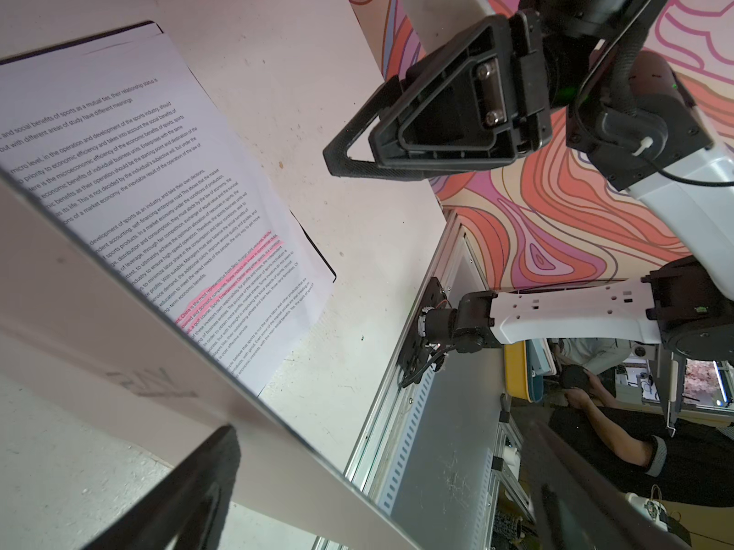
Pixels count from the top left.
The spot at pixel 234,293 is at a depth of 32cm.
Looking at the spot at pixel 502,437 and the spot at pixel 133,212, the camera sits closer to the spot at pixel 133,212.
In the comparison between the spot at pixel 380,30 and the spot at pixel 133,180, the closer to the camera is the spot at pixel 133,180.
